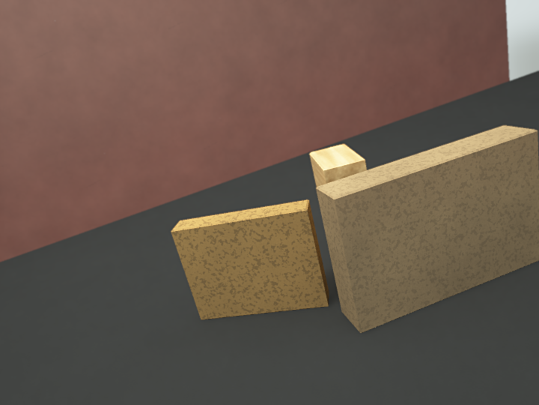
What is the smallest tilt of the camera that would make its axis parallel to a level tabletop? around 20°
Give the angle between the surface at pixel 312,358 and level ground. around 0°
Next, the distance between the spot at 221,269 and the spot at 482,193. around 14 cm
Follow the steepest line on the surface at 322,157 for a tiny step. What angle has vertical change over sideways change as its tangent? around 0°
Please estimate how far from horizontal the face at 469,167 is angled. around 90°
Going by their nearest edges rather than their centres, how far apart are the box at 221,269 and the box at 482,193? around 1 cm
